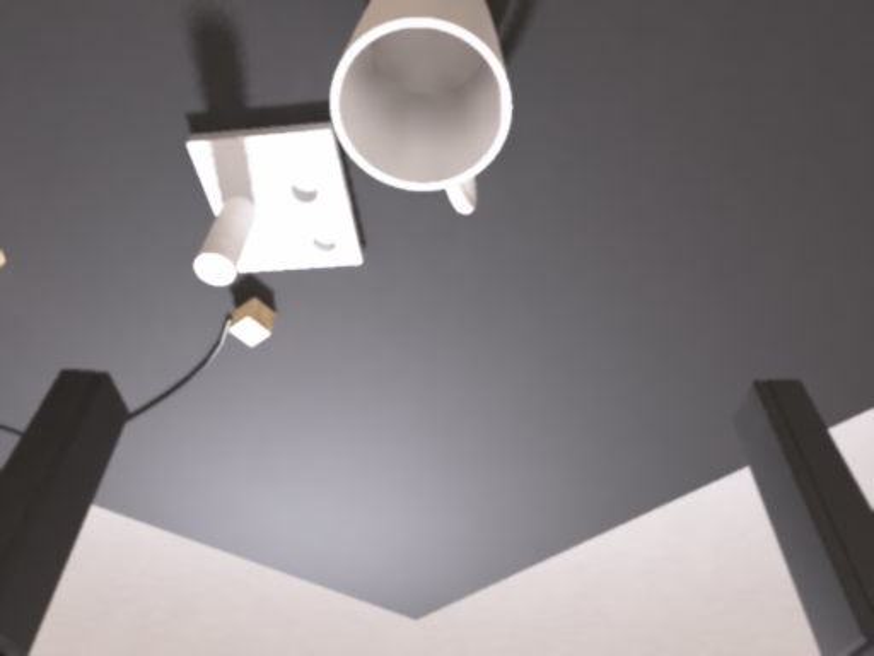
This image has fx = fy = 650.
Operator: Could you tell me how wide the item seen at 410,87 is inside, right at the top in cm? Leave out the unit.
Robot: 8.0
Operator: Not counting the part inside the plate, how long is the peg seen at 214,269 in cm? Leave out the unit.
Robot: 6.5
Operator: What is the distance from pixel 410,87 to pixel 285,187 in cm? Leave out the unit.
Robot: 11.1
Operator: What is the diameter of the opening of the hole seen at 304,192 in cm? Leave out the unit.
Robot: 2.0
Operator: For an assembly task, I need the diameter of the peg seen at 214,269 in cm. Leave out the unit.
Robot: 2.5
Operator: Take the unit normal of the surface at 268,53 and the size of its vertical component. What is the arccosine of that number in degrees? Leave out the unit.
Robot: 0
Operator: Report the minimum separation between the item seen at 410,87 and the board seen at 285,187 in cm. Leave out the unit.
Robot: 4.6
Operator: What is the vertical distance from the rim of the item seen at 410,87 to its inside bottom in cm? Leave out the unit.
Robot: 9.5
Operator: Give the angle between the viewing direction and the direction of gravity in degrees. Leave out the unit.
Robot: 44
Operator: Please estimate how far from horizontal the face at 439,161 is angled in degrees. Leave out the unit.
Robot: 88
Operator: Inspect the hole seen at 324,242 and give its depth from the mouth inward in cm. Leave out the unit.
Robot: 0.5
